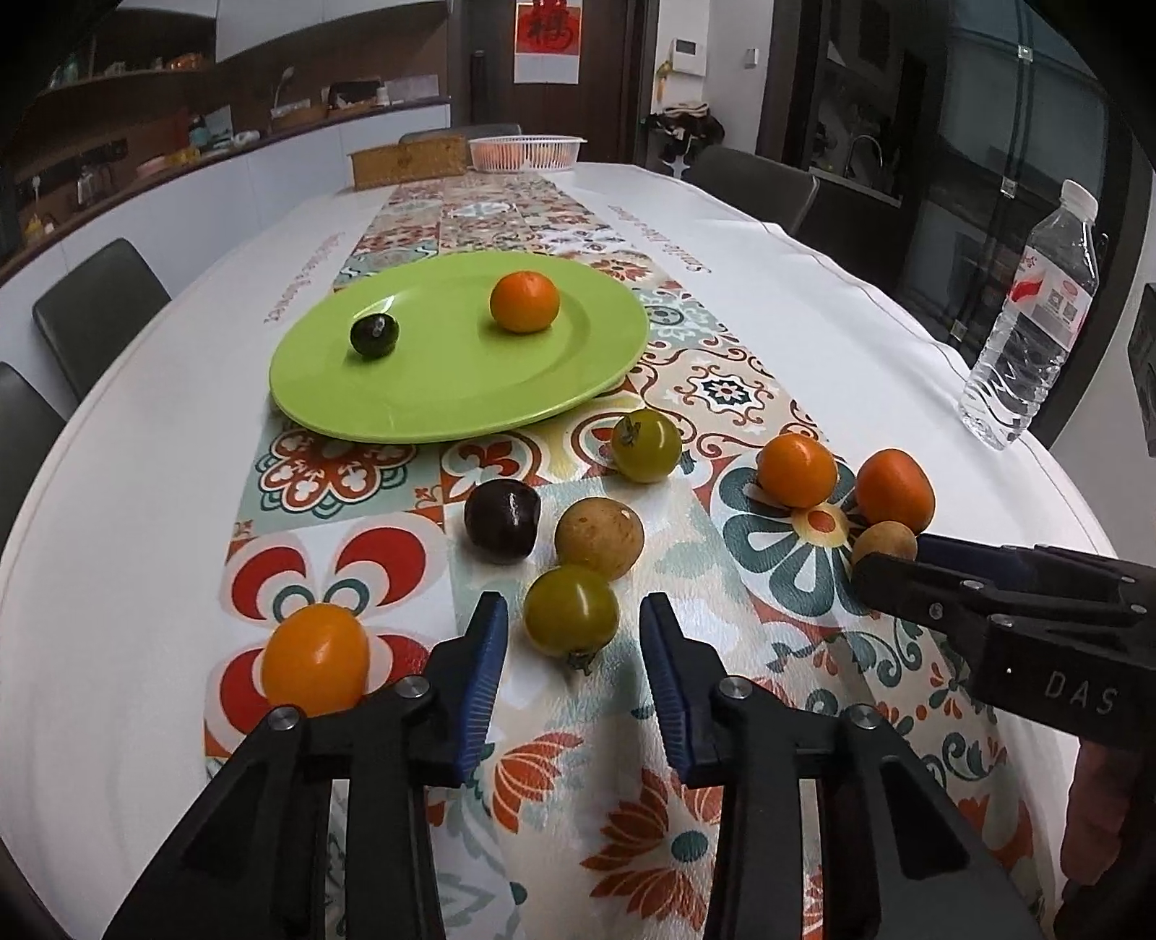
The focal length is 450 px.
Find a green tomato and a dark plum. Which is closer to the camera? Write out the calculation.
Green tomato: at (571, 610), depth ≈ 11.6 cm
Dark plum: at (503, 520), depth ≈ 14.1 cm
Comparison: 11.6 < 14.1
Closer to the camera: green tomato
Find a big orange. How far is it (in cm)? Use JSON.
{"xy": [894, 487], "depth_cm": 14.4}
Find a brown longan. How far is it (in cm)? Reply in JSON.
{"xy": [883, 543], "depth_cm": 13.4}
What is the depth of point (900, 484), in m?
0.14
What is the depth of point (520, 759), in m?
0.11
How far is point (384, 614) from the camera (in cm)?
13.4
